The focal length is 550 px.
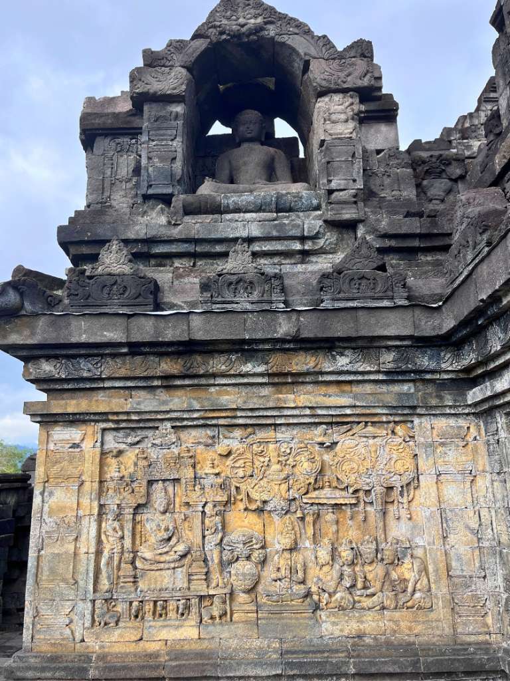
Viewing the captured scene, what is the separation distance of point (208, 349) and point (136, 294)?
45.6 inches

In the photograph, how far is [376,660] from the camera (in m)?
5.52

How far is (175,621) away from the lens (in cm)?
585

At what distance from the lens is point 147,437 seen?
635cm

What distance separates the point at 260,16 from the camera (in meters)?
8.95

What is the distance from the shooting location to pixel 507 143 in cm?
580

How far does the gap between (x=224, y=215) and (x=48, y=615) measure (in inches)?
216

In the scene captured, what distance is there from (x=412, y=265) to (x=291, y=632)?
481cm

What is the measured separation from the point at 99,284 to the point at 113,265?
1.28 ft

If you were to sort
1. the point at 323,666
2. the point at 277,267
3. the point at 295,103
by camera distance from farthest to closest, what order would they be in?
the point at 295,103 → the point at 277,267 → the point at 323,666

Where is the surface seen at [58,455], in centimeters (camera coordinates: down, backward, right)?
(129, -620, -221)

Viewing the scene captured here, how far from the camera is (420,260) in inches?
305

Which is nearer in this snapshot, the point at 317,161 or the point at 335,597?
the point at 335,597

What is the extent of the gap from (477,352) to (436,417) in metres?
0.96

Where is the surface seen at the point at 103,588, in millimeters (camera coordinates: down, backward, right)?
(2649, -5926, -1625)

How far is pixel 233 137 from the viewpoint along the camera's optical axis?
10312 millimetres

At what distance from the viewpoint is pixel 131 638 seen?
5.79 metres

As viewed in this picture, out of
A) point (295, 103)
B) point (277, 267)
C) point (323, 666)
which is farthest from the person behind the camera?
point (295, 103)

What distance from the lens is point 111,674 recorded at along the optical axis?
5.54 meters

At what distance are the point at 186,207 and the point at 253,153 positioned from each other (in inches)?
82.1

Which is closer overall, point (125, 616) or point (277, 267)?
point (125, 616)

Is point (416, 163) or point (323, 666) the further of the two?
point (416, 163)

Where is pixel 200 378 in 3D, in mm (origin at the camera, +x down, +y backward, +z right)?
(423, -6230, -609)
